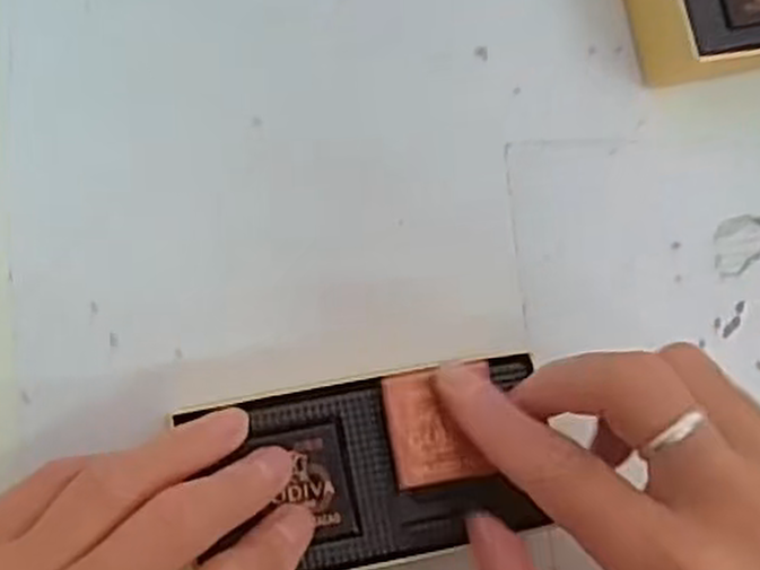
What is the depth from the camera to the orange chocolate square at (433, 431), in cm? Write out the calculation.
Opposite edges: (425, 370), (445, 483)
True span across the line of sight ≈ 3.4 cm
Apparent span = √((445 - 425)² + (483 - 370)²) = 115 px
Focal length ≈ 900 px
Distance from the camera = focal length × true span / apparent span = 900 × 3.4 / 115 = 26.6 cm
